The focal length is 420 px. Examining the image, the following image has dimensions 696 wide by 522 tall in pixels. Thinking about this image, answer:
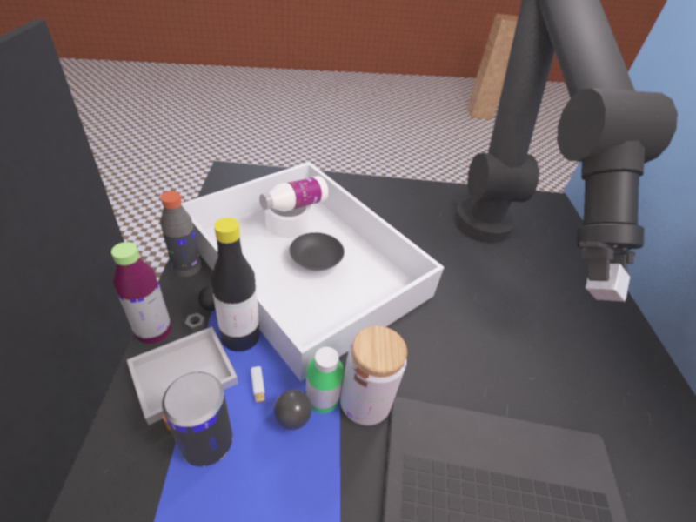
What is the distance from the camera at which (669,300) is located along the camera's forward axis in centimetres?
74.4

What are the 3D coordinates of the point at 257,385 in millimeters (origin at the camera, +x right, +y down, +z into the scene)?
(-130, 180, 603)

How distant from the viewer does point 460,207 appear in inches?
36.85

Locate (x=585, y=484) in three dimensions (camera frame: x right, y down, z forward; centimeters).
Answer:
(31.2, 29.3, 54.7)

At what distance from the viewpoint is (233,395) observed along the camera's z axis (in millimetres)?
598

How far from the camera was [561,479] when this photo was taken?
1.798 ft

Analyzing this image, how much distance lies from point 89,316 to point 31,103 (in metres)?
0.524

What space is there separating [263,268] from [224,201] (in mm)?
169

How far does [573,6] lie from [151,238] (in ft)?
6.194

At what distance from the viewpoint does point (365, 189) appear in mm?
1013

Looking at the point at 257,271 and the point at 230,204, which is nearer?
the point at 257,271

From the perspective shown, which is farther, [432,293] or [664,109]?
[432,293]

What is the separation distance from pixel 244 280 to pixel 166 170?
213.8 cm

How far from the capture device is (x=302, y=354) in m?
0.576

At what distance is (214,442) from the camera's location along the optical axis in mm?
491

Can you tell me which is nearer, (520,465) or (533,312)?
(520,465)

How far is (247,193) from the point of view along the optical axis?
0.862 m
